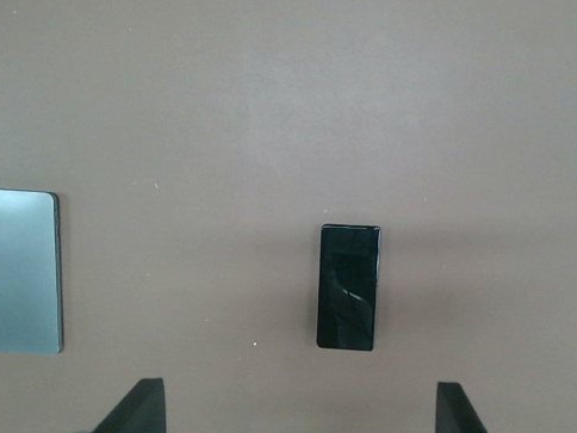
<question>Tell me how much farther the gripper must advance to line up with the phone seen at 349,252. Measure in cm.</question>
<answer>Around 39.9 cm to go.</answer>
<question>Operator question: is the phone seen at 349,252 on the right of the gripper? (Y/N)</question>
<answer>Y</answer>
